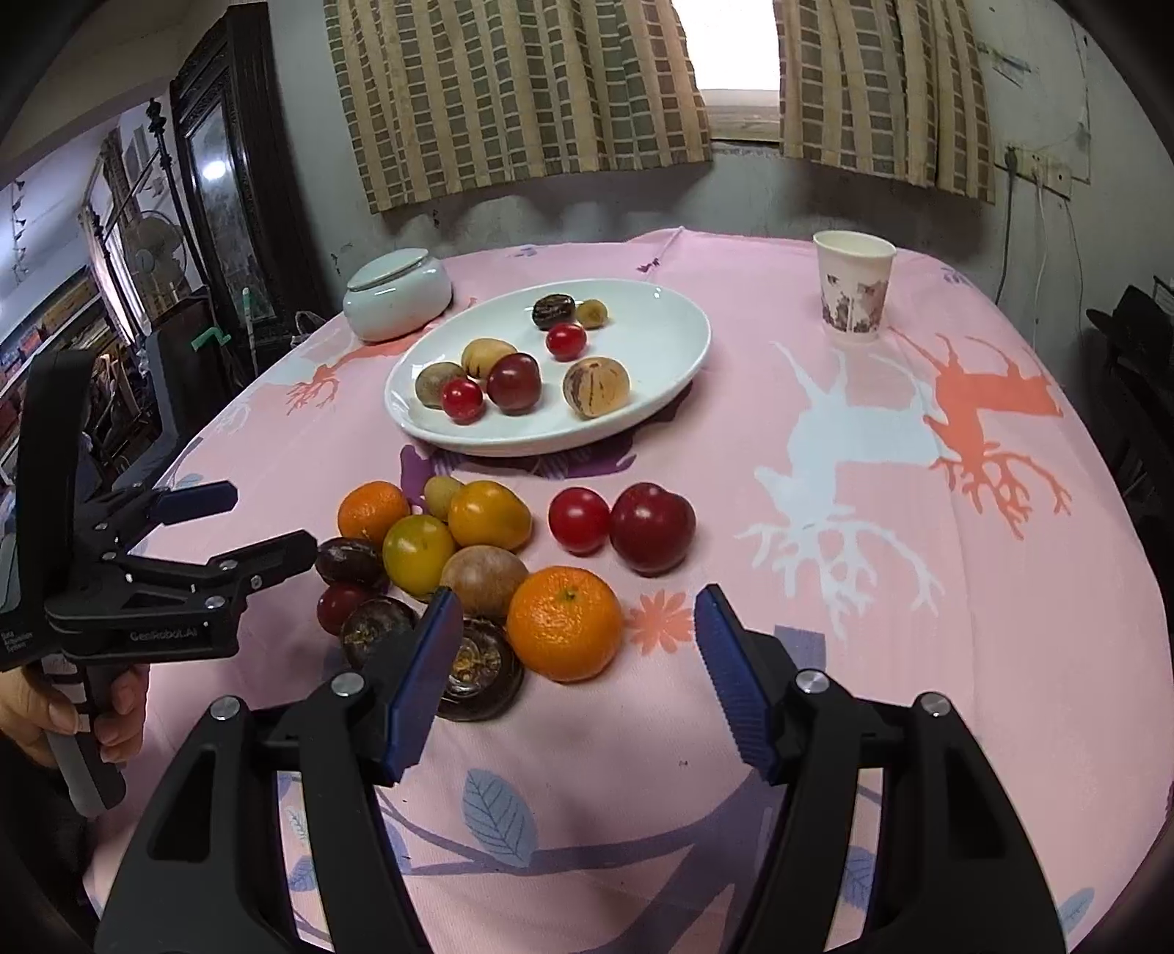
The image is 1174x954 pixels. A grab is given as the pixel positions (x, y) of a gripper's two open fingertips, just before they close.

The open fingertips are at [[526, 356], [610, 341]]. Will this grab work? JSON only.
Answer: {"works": true}

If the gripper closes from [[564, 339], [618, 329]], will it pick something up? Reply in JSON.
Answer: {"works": false, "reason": "finger_hits_object"}

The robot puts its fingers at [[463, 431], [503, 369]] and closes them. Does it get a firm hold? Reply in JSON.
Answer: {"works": false, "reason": "slips"}

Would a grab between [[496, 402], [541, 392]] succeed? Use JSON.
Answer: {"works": false, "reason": "too_narrow"}

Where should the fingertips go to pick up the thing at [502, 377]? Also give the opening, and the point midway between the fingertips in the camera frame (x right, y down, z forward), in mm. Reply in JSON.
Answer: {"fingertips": [[478, 420], [558, 375]], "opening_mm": 67, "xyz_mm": [-45, -58, 314]}

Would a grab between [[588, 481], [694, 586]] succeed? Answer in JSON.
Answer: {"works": true}

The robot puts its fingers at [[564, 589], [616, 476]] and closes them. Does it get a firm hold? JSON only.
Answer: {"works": false, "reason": "blocked"}

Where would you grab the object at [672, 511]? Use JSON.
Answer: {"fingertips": [[544, 515], [708, 539]]}

